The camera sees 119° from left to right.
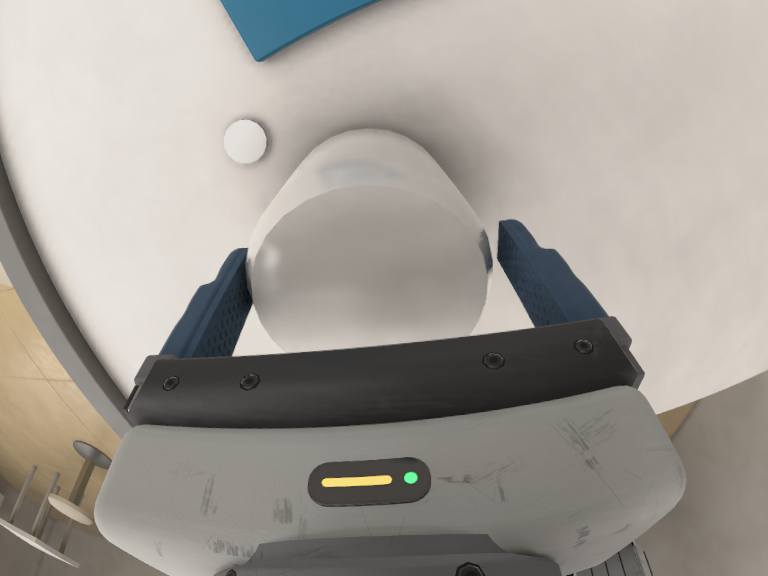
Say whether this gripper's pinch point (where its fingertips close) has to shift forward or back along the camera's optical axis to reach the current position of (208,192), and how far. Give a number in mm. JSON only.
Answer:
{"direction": "forward", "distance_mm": 42}

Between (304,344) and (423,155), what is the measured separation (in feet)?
0.324

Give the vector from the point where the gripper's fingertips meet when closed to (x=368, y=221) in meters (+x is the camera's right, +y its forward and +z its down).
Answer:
(-0.001, -0.043, -0.006)

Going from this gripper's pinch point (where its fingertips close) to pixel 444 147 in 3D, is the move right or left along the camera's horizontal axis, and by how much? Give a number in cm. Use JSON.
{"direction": "right", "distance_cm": 3.8}

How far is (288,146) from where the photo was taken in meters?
0.193

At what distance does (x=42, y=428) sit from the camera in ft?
5.815

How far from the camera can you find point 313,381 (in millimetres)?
71

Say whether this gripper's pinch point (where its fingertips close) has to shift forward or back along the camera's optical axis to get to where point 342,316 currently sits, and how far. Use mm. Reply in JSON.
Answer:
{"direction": "back", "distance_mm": 22}

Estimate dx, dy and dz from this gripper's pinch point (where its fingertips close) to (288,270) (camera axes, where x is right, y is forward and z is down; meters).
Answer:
(-0.030, -0.034, 0.010)

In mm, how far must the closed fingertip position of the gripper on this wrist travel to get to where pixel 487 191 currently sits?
93

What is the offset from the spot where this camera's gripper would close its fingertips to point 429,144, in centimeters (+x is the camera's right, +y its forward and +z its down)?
(2.9, 3.3, -6.4)

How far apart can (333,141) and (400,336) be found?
10.0 cm

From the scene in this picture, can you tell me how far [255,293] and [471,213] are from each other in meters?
0.085

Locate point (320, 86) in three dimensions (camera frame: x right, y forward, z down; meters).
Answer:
(-0.034, 0.175, -0.108)

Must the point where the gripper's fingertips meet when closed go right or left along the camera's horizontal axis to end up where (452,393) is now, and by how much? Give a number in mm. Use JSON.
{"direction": "right", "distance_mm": 16}

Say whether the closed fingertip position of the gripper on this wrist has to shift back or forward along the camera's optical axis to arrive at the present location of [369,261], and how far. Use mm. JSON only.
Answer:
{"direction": "back", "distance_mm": 35}

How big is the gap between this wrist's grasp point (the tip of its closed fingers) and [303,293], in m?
0.043

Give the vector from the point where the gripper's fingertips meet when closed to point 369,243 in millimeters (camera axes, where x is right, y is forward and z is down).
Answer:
(-1, -39, 1)

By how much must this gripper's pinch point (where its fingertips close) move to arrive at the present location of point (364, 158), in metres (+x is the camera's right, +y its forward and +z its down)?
(-0.003, -0.040, -0.029)

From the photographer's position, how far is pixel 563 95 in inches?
7.01
